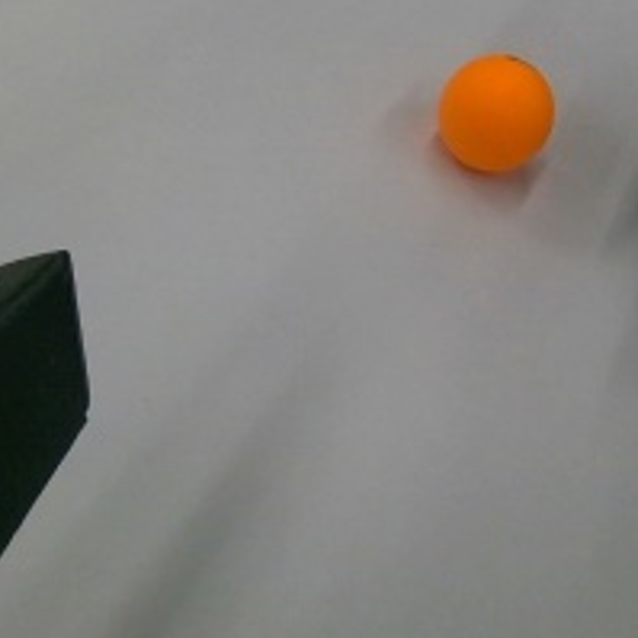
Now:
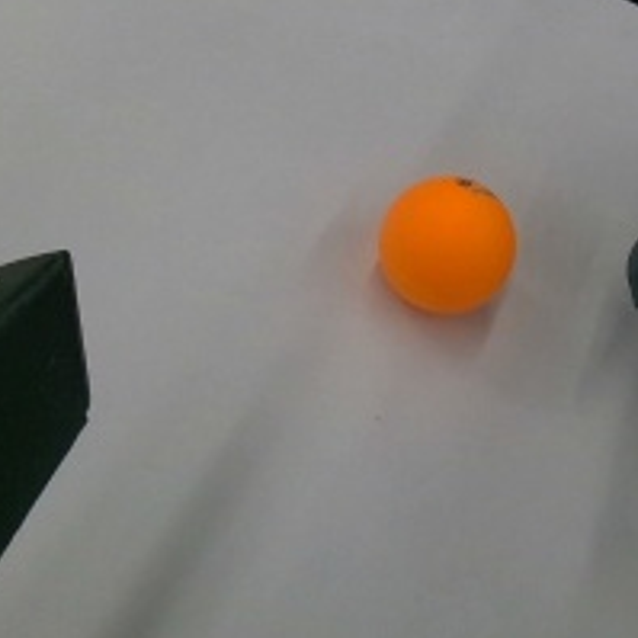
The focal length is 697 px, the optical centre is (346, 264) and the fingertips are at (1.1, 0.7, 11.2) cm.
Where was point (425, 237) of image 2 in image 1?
[478, 106]
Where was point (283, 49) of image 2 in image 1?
out of view
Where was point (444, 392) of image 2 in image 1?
[491, 235]
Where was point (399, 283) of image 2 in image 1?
[454, 147]
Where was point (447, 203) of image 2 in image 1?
[497, 76]
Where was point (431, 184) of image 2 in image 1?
[484, 60]
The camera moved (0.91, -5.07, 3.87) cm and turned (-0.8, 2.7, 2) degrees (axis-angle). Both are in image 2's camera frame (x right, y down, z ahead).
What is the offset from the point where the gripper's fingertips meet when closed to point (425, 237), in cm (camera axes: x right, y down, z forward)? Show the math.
Match in image 1: (478, 106)
Lens distortion: small
With the camera's turn undone = (478, 106) rotated by (0.8, -2.7, -2) degrees = (439, 93)
Disparity in y = 93 − 237 = -144 px
Pixels from centre = 93 − 264 = -171 px
Depth = (focal length × move down − pixels from centre × move ahead) / disparity = (697 × (-5.07) − (-171) × 3.87) / (-144) = (-3533.79 − (-661.77)) / (-144) = -2872.02 / (-144) = 19.9 cm
Right of the camera = (x − centre x) × depth / focal length = (425 − 346) × 19.9 / 697 = 2.3 cm
Down from the camera = (y − centre y) × depth / focal length = (237 − 264) × 19.9 / 697 = -0.8 cm
From the fingertips = (right, down, depth) − fingertips = (2.3, -0.8, 19.9) − (1.1, 0.7, 11.2) = (1.2, -1.5, 8.7) cm
If I closed now, would that point be between the fingertips? no
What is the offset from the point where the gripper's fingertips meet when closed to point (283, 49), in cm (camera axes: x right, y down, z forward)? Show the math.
Match in image 1: out of view, so can't triangulate
Depth ≈ 26.7 cm
Right of the camera = (x − centre x) × depth / focal length = (283 − 346) × 26.7 / 697 = -2.4 cm
Down from the camera = (y − centre y) × depth / focal length = (49 − 264) × 26.7 / 697 = -8.2 cm
From the fingertips = (right, down, depth) − fingertips = (-2.4, -8.2, 26.7) − (1.1, 0.7, 11.2) = (-3.5, -8.9, 15.5) cm
If I closed now, would that point be between the fingertips? no
